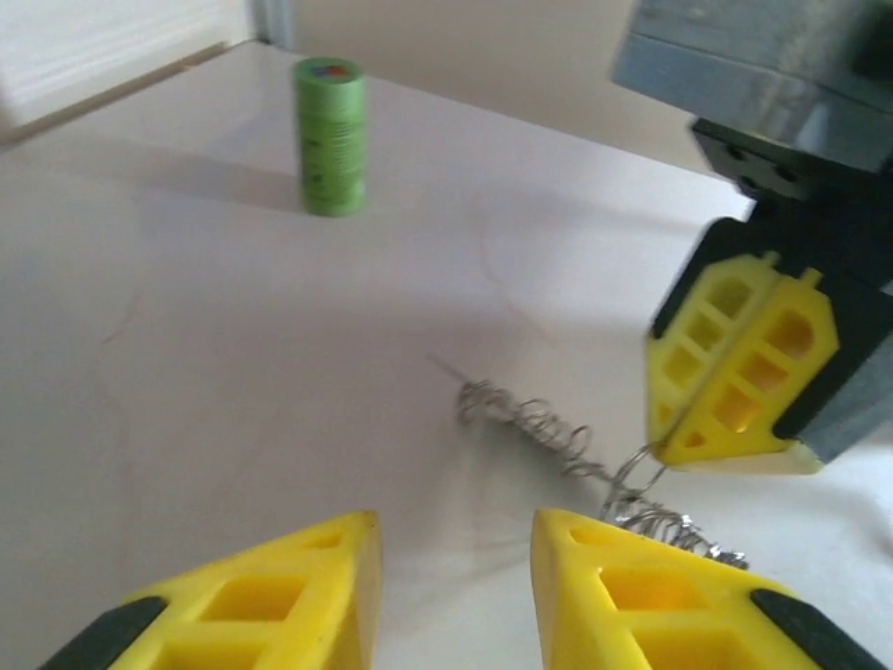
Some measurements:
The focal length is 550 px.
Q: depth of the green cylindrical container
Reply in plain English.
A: That's 36.7 centimetres.
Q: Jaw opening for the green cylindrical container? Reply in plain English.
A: Around 4.9 centimetres across.
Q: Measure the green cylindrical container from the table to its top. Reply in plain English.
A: It's 10.7 centimetres tall.
